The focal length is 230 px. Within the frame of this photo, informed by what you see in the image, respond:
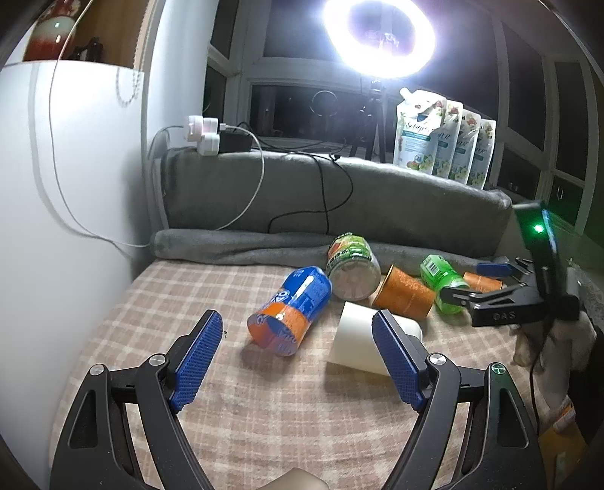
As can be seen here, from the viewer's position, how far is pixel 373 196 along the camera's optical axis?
40.9 centimetres

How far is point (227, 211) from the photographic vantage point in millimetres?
430

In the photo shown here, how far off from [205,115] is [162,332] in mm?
966

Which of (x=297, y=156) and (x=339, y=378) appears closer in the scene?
(x=339, y=378)

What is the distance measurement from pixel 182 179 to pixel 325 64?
3.130 feet

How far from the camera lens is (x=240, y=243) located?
0.412 meters

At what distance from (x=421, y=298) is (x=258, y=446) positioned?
280 millimetres

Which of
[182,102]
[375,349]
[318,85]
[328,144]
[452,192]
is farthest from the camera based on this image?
[328,144]

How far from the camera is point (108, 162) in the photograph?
0.278 meters

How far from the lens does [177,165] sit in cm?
38.5

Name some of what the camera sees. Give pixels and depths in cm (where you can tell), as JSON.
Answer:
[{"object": "ring light", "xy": [381, 34]}, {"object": "green printed cup", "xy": [353, 267], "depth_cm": 32.6}, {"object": "white wall", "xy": [56, 225]}, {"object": "white cup", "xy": [359, 339], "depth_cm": 21.2}, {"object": "grey blanket", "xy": [339, 210], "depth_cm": 42.3}, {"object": "checked cloth", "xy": [264, 406], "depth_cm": 19.3}]

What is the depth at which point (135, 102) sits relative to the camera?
29.8 centimetres

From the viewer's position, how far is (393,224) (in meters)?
0.434

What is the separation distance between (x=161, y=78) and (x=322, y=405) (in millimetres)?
645

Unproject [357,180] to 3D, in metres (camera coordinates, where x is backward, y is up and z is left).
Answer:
(-0.397, 0.127, -0.108)

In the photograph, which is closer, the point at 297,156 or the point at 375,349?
the point at 375,349

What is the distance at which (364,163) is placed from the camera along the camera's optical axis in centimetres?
39.7

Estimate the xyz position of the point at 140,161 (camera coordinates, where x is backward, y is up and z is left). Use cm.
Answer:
(-37.6, 18.5, 32.6)
